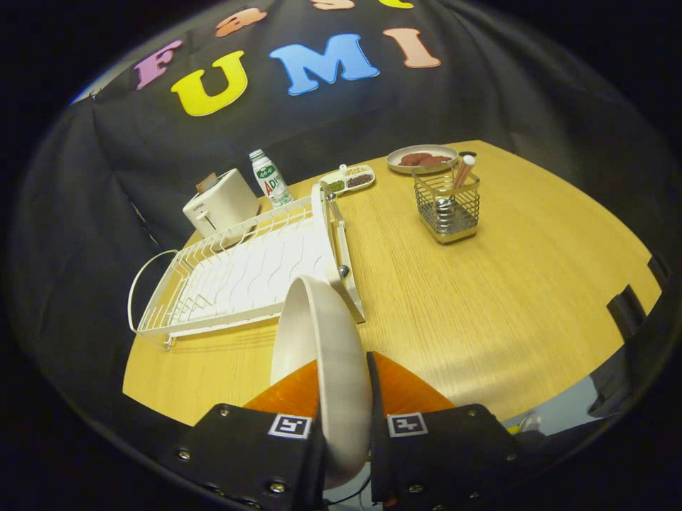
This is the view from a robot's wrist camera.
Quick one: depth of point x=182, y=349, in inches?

About 11.5 in.

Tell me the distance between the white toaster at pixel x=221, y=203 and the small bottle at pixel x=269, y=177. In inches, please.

Around 5.2 in, point to point.

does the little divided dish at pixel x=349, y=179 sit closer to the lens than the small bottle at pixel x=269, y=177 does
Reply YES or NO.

NO

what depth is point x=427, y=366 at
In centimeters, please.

Roughly 16.9 cm from the viewpoint.

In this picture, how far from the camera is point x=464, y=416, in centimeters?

The camera is 5.4 cm from point x=464, y=416.

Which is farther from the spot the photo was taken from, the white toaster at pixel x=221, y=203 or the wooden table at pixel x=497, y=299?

the white toaster

